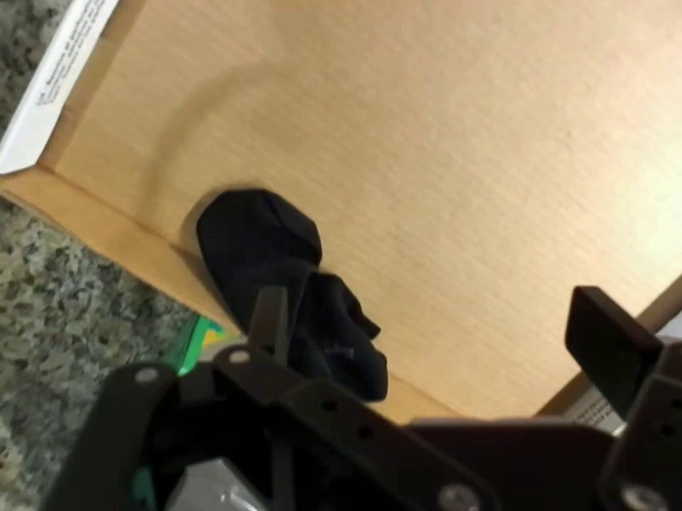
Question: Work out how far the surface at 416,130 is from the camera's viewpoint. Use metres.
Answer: Measured from the camera, the surface at 416,130 is 0.303 metres away.

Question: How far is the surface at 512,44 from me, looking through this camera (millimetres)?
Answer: Relative to the camera, the surface at 512,44 sits at a depth of 289 millimetres.

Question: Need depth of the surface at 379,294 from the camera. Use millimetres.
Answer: From the lens, the surface at 379,294 is about 342 millimetres away.

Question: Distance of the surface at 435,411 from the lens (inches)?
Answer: The surface at 435,411 sits 14.5 inches from the camera.

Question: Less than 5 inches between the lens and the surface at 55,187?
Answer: No.

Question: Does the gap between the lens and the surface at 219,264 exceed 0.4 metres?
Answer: No.

